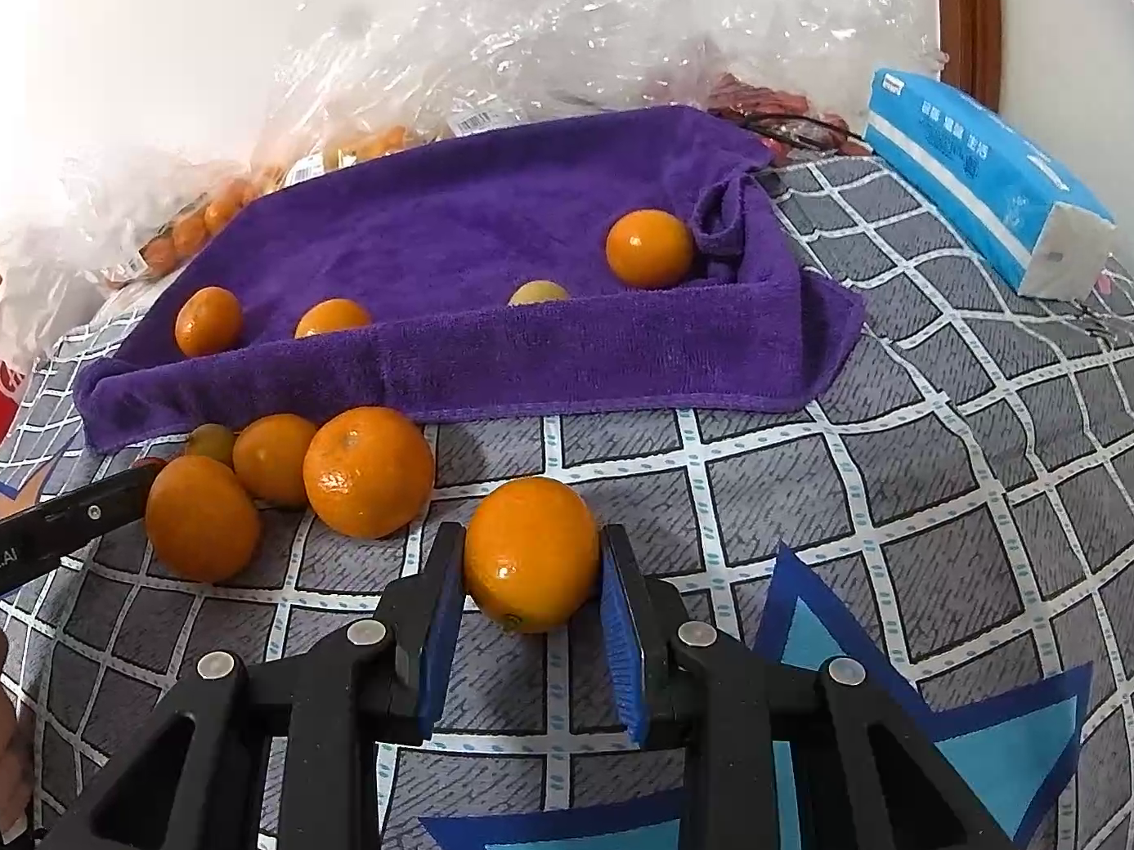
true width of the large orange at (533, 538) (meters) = 0.029
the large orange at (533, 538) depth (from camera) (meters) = 0.102
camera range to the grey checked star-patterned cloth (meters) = 0.101
